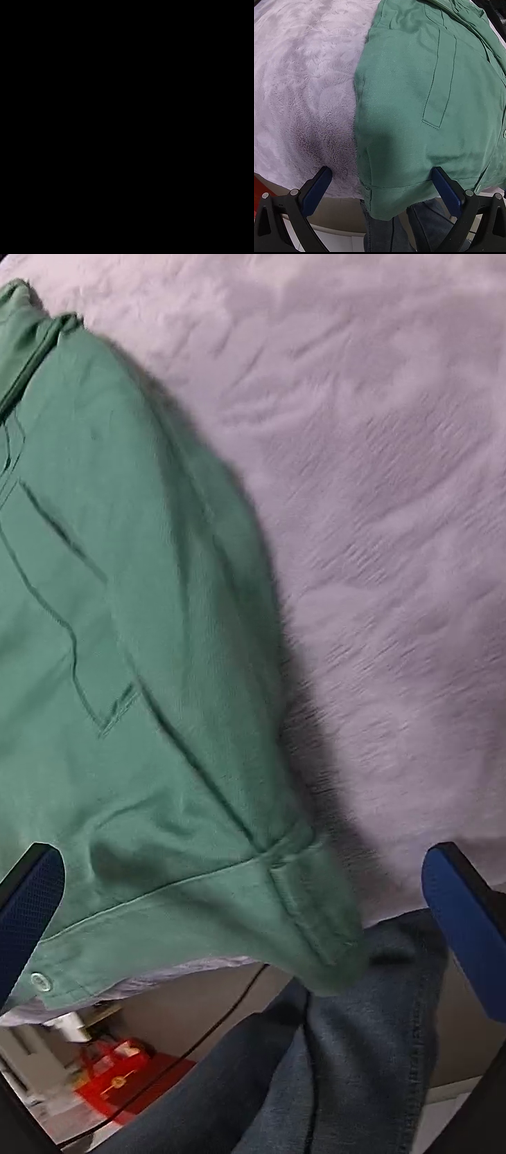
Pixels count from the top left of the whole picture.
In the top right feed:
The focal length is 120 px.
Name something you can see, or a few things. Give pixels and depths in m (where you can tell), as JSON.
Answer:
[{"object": "lilac fleece blanket", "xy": [289, 81]}, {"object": "green button-up shirt", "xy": [428, 101], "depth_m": 0.106}]

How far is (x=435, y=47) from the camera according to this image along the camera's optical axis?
10.5 cm

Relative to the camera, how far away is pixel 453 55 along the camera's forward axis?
0.361ft

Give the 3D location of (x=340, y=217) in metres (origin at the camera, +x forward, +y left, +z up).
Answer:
(0.734, 0.328, -0.739)

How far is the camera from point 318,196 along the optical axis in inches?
3.02

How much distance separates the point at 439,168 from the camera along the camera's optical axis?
0.335 feet

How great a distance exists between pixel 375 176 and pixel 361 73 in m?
0.093

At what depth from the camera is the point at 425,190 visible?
11.2 cm

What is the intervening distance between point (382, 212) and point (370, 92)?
0.121m

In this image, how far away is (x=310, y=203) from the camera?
6.1cm

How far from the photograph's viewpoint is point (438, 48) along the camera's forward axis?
10.6 cm

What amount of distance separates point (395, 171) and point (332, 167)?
6.6 cm

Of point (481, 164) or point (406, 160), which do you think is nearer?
point (406, 160)

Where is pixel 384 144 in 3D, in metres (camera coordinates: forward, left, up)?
(0.099, -0.004, -0.015)

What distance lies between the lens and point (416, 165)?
0.102 meters

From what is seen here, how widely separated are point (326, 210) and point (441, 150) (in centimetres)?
100.3

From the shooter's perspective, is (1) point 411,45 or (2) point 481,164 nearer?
(1) point 411,45
